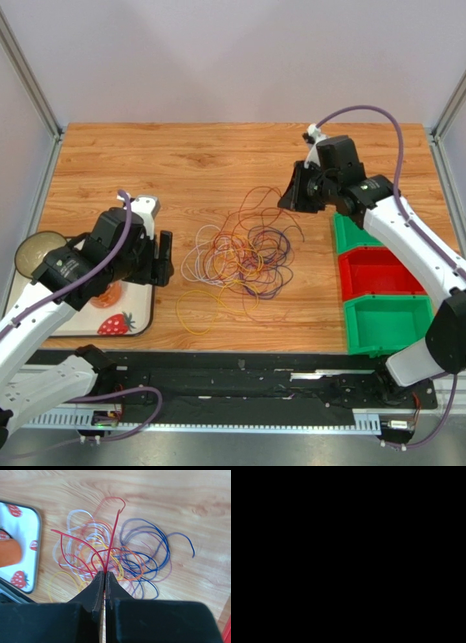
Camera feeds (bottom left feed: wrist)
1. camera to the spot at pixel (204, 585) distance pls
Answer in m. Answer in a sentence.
Measured from the camera, the spot at pixel (204, 585) is 0.283 m away.
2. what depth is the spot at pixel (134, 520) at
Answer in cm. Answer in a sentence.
The spot at pixel (134, 520) lies at roughly 31.7 cm from the camera.
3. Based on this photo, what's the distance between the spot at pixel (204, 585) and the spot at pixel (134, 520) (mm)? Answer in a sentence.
Between the spot at pixel (204, 585) and the spot at pixel (134, 520), the distance is 174 mm.
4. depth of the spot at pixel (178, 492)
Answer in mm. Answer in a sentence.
The spot at pixel (178, 492) appears at a camera distance of 279 mm.
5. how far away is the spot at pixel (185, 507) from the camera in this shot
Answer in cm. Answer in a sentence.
Seen from the camera, the spot at pixel (185, 507) lies at a depth of 27.8 cm.
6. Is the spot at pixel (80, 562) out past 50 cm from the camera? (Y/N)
N
